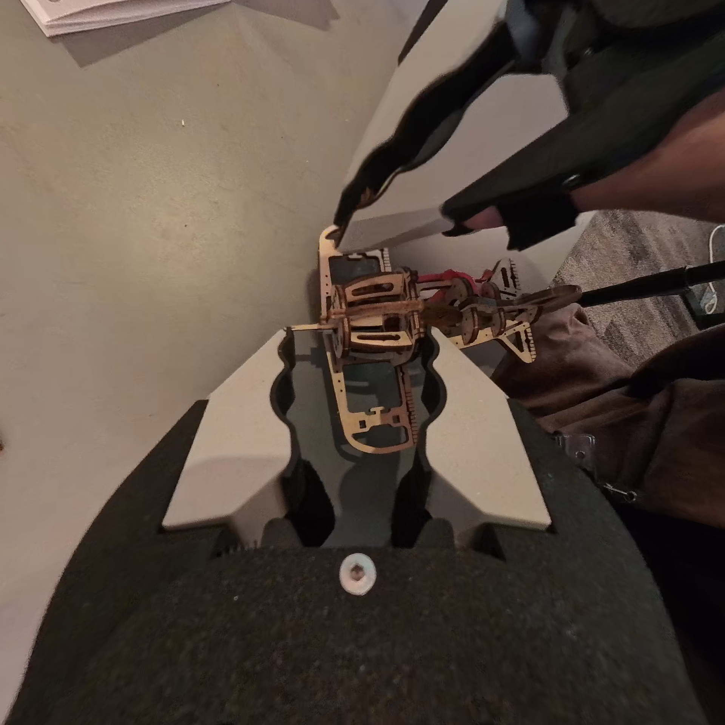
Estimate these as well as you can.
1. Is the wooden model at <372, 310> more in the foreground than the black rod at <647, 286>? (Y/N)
Y
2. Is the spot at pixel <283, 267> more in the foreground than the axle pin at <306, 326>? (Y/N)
N
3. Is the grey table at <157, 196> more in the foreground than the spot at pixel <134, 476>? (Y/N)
N
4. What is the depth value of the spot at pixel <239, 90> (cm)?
The camera is 16.2 centimeters from the spot at pixel <239, 90>.
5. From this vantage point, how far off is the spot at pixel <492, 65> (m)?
Around 0.100 meters.
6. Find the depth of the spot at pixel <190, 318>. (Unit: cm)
Roughly 15.0 centimeters.
